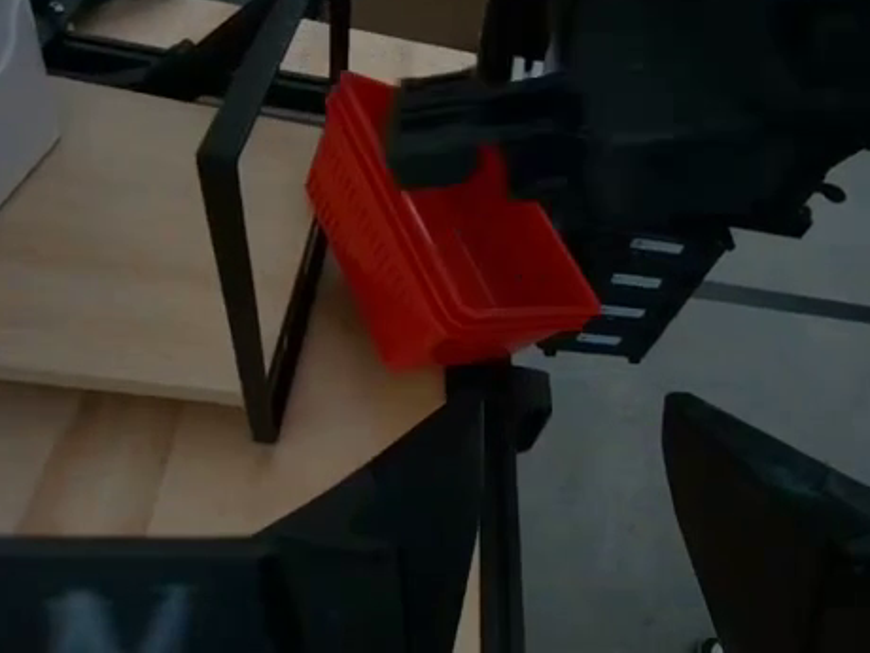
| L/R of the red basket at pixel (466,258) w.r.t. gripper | Left. |
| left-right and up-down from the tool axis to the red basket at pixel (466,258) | 5.0 centimeters left; 4.3 centimeters down. |
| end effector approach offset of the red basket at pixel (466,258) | 28.8 centimeters. |
